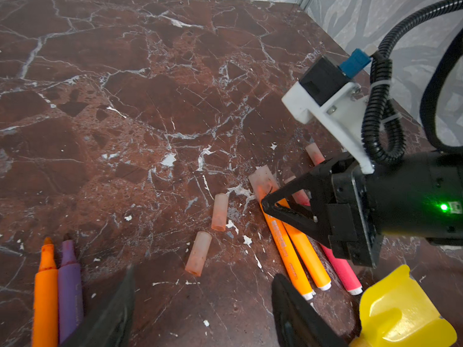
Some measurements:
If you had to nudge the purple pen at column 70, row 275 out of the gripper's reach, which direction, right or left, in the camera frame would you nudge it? left
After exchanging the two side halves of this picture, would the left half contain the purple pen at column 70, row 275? no
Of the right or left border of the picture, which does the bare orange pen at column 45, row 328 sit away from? right
